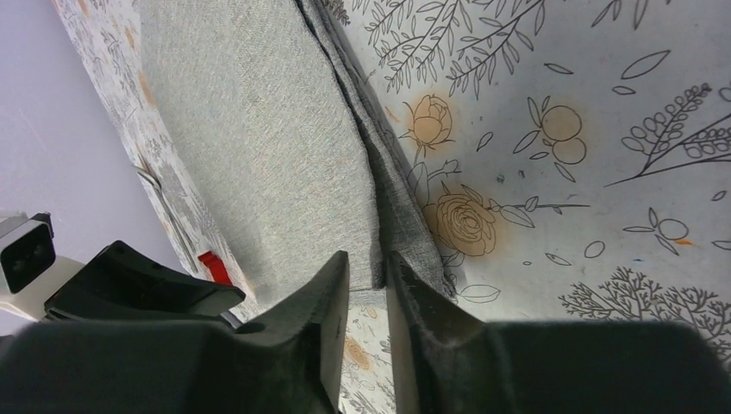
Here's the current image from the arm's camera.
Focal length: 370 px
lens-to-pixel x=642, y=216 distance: 9 cm
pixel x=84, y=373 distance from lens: 3 cm
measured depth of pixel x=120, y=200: 75 cm
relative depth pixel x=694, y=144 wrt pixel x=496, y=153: -4 cm
